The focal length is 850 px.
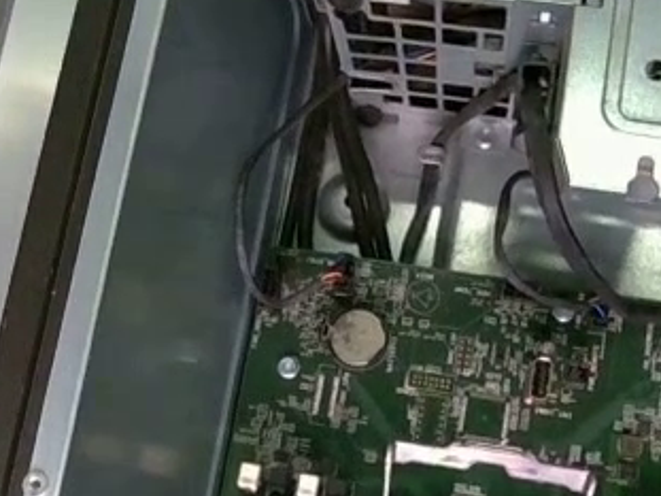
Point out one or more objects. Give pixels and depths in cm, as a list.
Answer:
- cpu cover [494, 484]: 26.7 cm

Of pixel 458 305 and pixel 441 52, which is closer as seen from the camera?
pixel 441 52

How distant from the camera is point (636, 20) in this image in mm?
208

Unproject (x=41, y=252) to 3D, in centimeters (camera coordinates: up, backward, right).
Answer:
(-0.1, -15.8, -5.3)

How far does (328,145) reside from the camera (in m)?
0.311

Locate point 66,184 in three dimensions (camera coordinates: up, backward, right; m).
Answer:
(0.012, -0.160, -0.049)

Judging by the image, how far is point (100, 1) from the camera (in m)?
0.168

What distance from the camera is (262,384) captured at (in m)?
0.291

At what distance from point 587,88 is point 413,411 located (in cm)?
12.6

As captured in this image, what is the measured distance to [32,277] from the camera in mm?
157

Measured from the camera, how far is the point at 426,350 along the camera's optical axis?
0.287 metres

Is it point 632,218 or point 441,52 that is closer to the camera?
point 441,52

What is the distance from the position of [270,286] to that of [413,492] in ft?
0.279

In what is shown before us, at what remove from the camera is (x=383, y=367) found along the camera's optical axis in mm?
286

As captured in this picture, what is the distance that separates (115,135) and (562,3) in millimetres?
118

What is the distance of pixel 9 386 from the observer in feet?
0.501

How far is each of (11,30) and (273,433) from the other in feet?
0.667

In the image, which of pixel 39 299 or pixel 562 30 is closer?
pixel 39 299
